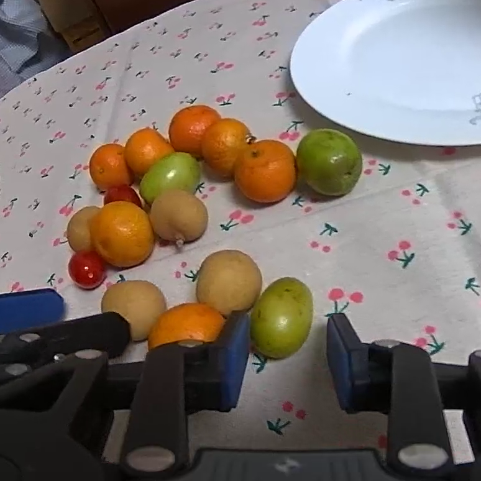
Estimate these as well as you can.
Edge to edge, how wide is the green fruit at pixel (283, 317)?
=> 23 mm
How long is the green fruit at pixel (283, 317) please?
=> 32 mm
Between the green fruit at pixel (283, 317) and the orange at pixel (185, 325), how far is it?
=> 36 mm
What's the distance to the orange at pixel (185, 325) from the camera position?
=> 163 mm
